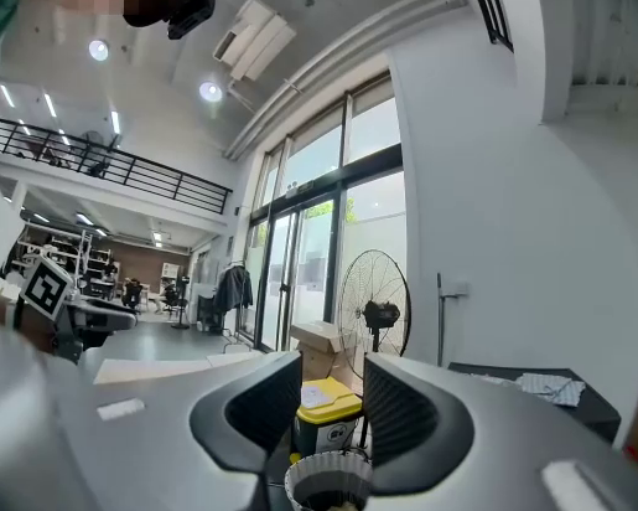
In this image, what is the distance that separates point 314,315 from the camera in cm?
225.8

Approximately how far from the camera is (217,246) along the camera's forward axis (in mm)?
4704

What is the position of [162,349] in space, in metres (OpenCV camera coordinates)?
(-2.329, 1.361, 2.167)

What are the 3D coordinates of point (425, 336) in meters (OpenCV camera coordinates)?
(0.694, 0.532, 1.063)

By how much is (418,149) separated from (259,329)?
3.272 metres

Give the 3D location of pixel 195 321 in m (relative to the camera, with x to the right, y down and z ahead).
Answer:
(-2.940, 1.544, 3.885)

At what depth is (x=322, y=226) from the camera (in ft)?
8.002

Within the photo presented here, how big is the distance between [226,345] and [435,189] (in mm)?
3463

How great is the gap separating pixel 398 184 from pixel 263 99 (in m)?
3.938

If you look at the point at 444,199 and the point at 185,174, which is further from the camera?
the point at 185,174

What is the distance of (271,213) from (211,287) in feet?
7.157

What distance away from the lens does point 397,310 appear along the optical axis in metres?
1.097

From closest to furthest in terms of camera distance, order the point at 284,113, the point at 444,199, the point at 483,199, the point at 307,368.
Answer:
the point at 483,199, the point at 444,199, the point at 307,368, the point at 284,113

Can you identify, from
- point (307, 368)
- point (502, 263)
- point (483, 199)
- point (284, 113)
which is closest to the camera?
point (502, 263)

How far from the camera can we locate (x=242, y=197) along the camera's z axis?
398.8 centimetres

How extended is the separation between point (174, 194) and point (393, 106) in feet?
15.534

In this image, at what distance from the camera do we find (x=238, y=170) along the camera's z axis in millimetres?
4731

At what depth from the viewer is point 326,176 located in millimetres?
2433

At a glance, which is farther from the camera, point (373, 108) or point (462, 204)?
point (373, 108)

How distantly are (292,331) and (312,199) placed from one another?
182.8 centimetres

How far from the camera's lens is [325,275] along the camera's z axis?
7.323 ft

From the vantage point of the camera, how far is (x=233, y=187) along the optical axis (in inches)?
183.57

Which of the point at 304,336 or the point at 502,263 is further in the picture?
the point at 304,336
